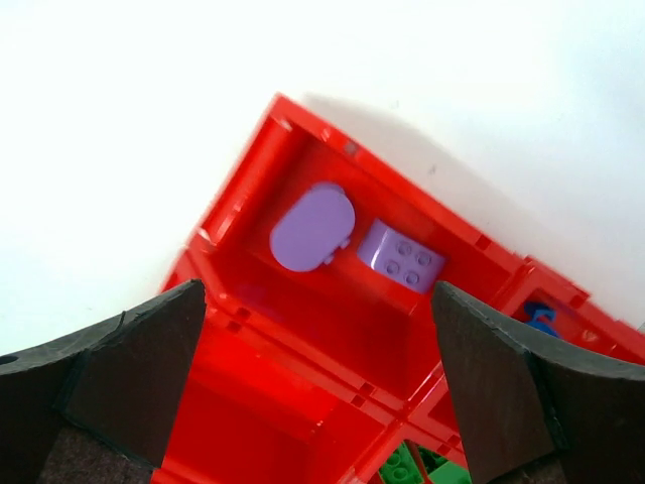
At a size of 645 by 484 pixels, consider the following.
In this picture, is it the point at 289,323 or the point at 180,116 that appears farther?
the point at 180,116

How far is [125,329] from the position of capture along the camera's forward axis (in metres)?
0.096

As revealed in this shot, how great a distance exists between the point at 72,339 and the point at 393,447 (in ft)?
0.691

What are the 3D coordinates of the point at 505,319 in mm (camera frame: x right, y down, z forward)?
(46, 21, 103)

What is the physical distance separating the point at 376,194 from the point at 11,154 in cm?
26.8

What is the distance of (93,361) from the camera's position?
0.266 ft

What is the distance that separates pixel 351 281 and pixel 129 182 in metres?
0.180

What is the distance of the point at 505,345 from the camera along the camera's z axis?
3.39 inches

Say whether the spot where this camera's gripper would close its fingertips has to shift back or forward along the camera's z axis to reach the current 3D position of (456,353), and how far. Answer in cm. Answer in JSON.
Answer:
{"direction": "back", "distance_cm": 2.9}

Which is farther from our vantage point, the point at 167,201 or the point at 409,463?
the point at 409,463

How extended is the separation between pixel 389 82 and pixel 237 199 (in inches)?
5.14

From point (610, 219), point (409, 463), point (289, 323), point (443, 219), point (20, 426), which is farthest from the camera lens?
point (409, 463)

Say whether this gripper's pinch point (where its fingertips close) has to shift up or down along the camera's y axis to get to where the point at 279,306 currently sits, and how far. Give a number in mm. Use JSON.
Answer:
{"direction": "down", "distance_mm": 24}

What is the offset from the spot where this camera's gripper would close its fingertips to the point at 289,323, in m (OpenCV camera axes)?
(-0.020, 0.032, 0.093)

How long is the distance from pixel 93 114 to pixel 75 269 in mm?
120

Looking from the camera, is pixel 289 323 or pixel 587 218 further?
pixel 587 218

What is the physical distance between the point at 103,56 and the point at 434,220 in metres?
0.248

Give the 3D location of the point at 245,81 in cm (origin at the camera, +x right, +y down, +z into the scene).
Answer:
(-5.9, -10.9, 27.1)

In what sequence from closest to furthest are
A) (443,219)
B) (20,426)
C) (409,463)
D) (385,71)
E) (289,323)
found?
(20,426) < (443,219) < (289,323) < (385,71) < (409,463)

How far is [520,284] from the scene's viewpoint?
21.7cm

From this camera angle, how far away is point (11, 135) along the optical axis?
28.2 centimetres

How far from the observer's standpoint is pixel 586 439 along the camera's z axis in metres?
0.060

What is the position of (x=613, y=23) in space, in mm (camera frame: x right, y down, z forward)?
(188, -143, 260)

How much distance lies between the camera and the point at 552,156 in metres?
0.281

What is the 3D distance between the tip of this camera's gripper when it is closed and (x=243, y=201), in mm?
118

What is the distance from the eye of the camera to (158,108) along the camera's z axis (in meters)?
0.276

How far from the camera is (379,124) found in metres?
0.277
